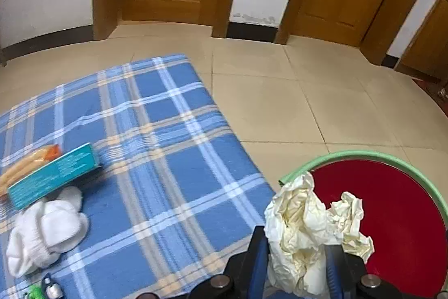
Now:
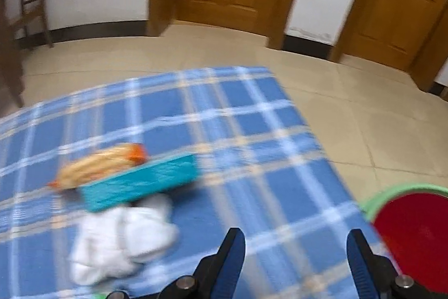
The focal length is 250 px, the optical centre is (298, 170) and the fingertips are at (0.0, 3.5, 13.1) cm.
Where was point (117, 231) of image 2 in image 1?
[36, 225]
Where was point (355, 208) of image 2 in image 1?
[261, 180]
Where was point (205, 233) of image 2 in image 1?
[111, 219]
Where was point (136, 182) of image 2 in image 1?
[46, 177]
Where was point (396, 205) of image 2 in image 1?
[325, 174]
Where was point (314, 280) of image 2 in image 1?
[212, 257]
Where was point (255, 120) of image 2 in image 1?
[164, 106]
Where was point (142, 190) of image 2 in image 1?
[51, 184]
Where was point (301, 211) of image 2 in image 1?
[201, 189]
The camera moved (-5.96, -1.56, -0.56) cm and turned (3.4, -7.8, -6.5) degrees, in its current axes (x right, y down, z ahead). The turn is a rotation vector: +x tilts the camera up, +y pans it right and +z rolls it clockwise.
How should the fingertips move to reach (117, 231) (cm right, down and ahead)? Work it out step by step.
In image 1: (36, 225)
Lens distortion: too large to triangulate
Estimated depth ≈ 12.6 cm
Right of the camera ≈ -11.7 cm
Down from the camera ≈ 4.0 cm
Offset = (right, down, depth) - fingertips = (-11.7, 4.0, 12.6) - (0.0, 3.5, 13.1) = (-11.7, 0.5, -0.5) cm
Between the fingers? no
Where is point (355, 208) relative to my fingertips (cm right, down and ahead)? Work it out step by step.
In image 1: (261, 180)
Lens distortion: small
Without the rotation = (261, 180) rotated by (-3.4, 7.8, 6.5) degrees = (293, 192)
Shift in x = 293 - 355 = -62 px
Pixels from centre = 293 - 298 = -5 px
Depth = (focal length · move right - pixels from centre · move ahead) / shift = (250 · (-5.96) - (-5) · (-0.56)) / (-62) = (-1490 - 2.8) / (-62) = -1492.8 / (-62) = 24.1 cm
Right of the camera = (x - centre x) · depth / focal length = (355 - 298) · 24.1 / 250 = 5.5 cm
Down from the camera = (y - centre y) · depth / focal length = (208 - 170) · 24.1 / 250 = 3.7 cm
Offset = (right, down, depth) - fingertips = (5.5, 3.7, 24.1) - (0.0, 3.5, 13.1) = (5.5, 0.2, 11.0) cm
Between the fingers? no
